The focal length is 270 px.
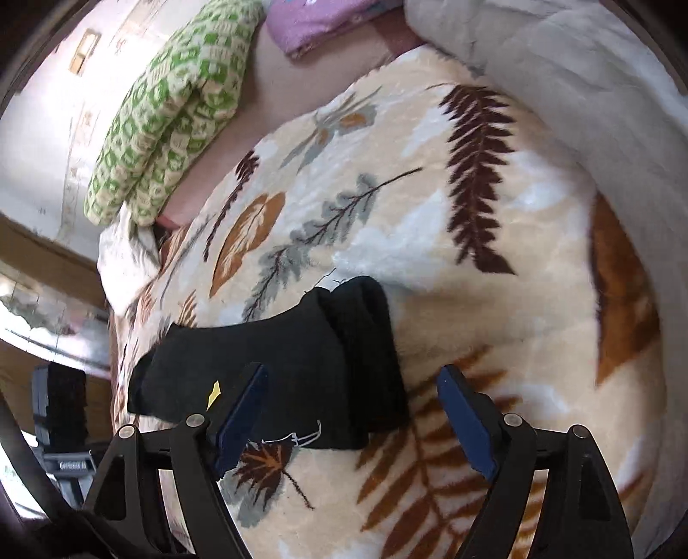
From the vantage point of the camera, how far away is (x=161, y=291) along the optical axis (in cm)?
50.9

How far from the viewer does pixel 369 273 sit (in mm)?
179

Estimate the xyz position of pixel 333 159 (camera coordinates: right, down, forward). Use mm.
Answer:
(-18, -146, 257)

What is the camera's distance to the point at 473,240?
14.5 centimetres

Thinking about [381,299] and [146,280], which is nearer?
[381,299]

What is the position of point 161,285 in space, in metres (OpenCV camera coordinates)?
(-0.465, -0.024, 0.527)

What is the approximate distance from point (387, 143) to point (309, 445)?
25.2 centimetres

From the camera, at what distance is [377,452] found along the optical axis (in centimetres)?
13.4

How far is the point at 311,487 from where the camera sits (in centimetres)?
14.7

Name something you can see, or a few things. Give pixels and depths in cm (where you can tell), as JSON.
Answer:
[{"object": "purple cloth", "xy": [318, 21]}, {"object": "green-patterned blanket", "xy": [171, 112], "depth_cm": 24.6}, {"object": "pants", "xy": [292, 366]}, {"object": "white drawstring", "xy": [296, 440], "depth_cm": 14.6}]

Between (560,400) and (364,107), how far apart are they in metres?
0.347

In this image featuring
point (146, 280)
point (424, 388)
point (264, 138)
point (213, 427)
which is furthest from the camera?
point (146, 280)

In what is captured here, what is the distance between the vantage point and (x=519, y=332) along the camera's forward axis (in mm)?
114

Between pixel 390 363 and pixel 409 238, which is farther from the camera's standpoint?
pixel 409 238

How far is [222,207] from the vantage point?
0.421m

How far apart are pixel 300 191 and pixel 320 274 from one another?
0.121 metres

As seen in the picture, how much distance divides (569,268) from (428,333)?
0.090 metres

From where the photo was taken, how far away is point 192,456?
0.053 metres
